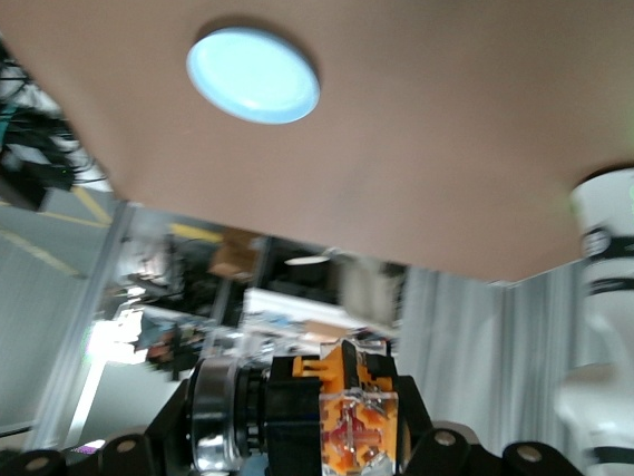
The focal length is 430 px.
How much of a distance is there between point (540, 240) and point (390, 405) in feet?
3.178

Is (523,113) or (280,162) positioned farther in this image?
(280,162)

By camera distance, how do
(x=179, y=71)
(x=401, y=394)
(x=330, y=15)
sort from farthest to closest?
(x=179, y=71) > (x=330, y=15) > (x=401, y=394)

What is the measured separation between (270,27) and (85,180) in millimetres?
821

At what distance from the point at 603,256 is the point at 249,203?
2.497 feet

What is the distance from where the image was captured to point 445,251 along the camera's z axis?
1.143 metres

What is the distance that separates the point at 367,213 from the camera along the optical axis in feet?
3.313

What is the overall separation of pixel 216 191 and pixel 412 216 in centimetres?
47.4

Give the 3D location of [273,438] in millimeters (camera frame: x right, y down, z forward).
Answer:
(-13, 59, 128)

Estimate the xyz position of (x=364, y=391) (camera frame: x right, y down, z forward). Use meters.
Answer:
(0.015, 0.046, 0.130)

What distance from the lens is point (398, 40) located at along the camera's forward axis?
20.26 inches

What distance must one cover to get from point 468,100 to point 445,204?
0.330 m

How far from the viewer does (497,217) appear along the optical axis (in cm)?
90.5

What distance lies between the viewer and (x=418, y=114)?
0.635m

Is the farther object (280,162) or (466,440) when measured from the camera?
(280,162)

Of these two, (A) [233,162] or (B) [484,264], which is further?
(B) [484,264]

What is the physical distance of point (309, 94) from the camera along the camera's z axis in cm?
62.5

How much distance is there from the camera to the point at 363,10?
1.587 feet

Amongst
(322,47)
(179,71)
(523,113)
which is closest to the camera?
(322,47)

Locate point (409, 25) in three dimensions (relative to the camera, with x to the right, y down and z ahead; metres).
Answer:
(0.107, -0.245, 0.491)

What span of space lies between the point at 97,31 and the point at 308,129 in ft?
1.104

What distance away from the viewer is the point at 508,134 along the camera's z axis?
0.639m

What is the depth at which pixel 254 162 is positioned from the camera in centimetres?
88.0
